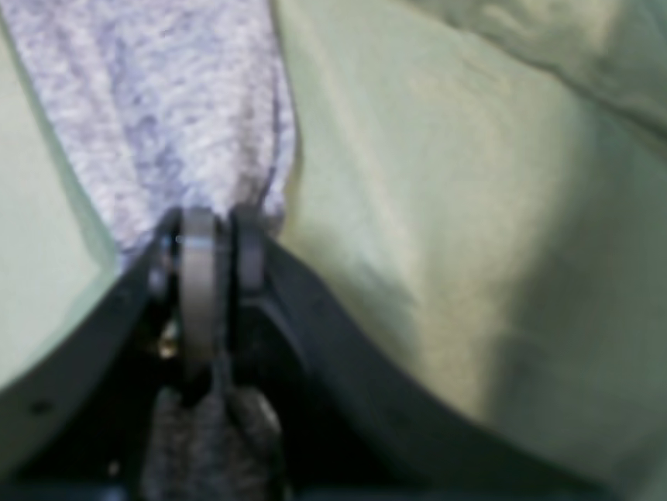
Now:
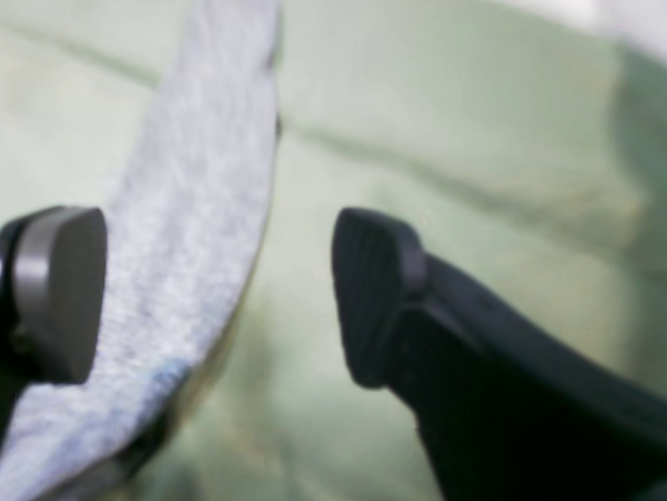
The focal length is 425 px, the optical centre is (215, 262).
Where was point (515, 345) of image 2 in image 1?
on the gripper
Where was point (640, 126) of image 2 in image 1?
out of view
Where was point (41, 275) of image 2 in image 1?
moved
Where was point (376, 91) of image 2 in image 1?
out of view
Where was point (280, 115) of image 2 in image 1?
out of view
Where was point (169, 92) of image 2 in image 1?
out of view
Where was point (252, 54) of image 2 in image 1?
out of view
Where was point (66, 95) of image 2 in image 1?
out of view
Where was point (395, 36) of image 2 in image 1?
out of view
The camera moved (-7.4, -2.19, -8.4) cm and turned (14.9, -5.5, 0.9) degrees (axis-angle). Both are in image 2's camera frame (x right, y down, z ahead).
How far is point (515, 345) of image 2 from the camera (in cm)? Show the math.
Match in image 1: it moves with the camera, so can't triangulate
Depth: about 5.8 cm
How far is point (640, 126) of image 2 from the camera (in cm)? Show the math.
Match in image 1: out of view, so can't triangulate
Depth: about 27.7 cm
